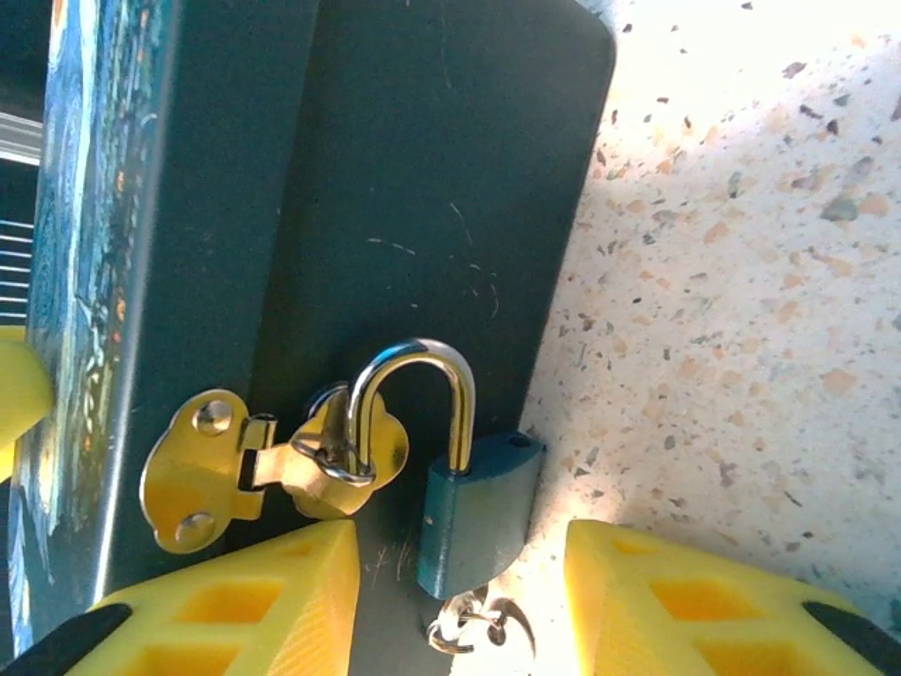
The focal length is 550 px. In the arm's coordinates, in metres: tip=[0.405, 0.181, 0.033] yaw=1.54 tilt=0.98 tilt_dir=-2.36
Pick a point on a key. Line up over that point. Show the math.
Key: pixel (459, 617)
Going straight down, the gripper lands at: (485, 543)
Error right in the picture ≈ -0.022 m
Error up in the picture ≈ -0.022 m
Picture right, in the arm's axes = (cos(yaw), sin(yaw)) = (cos(1.54), sin(1.54)) = (0.031, 1.000)
Picture up, in the arm's axes = (-sin(yaw), cos(yaw)) = (-1.000, 0.031)
Move = error right × picture right + error up × picture up = -0.022 × (0.031, 1.000) + (-0.022) × (-1.000, 0.031) = (0.021, -0.023) m
Target = tip + move = (0.405, 0.181) + (0.021, -0.023) = (0.426, 0.158) m
Distance to move = √(0.021² + (-0.023)²) = 0.031 m
Already lined up (within 0.02 m)? 0.031 ≥ 0.02, so no
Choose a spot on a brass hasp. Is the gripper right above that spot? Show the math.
Brass hasp: pixel (232, 472)
Going straight down, the gripper lands at: (485, 543)
Error right in the picture ≈ -0.002 m
Error up in the picture ≈ 0.014 m
Picture right, in the arm's axes = (cos(yaw), sin(yaw)) = (cos(1.54), sin(1.54)) = (0.031, 1.000)
Picture up, in the arm's axes = (-sin(yaw), cos(yaw)) = (-1.000, 0.031)
Move = error right × picture right + error up × picture up = -0.002 × (0.031, 1.000) + 0.014 × (-1.000, 0.031) = (-0.014, -0.002) m
Target = tip + move = (0.405, 0.181) + (-0.014, -0.002) = (0.391, 0.179) m
Distance to move = √((-0.014)² + (-0.002)²) = 0.014 m
Lined up (within 0.02 m)? 0.014 < 0.02, so yes
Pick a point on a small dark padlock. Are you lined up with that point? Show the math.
Small dark padlock: pixel (476, 514)
Going straight down, the gripper lands at: (485, 543)
Error right in the picture ≈ -0.001 m
Error up in the picture ≈ 0.004 m
Picture right, in the arm's axes = (cos(yaw), sin(yaw)) = (cos(1.54), sin(1.54)) = (0.031, 1.000)
Picture up, in the arm's axes = (-sin(yaw), cos(yaw)) = (-1.000, 0.031)
Move = error right × picture right + error up × picture up = -0.001 × (0.031, 1.000) + 0.004 × (-1.000, 0.031) = (-0.004, -0.001) m
Target = tip + move = (0.405, 0.181) + (-0.004, -0.001) = (0.401, 0.180) m
Distance to move = √((-0.004)² + (-0.001)²) = 0.004 m
Lined up (within 0.02 m)? 0.004 < 0.02, so yes
